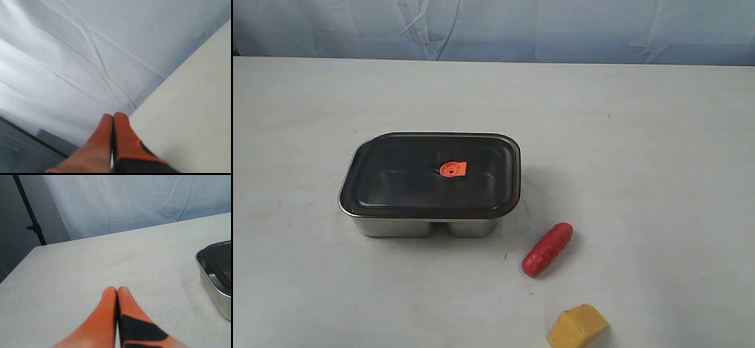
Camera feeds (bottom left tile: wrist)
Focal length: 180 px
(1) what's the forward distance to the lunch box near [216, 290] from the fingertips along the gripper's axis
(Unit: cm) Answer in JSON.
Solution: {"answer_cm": 14.1}
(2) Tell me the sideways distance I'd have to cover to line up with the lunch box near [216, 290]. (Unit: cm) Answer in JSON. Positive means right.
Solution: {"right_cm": 15.7}
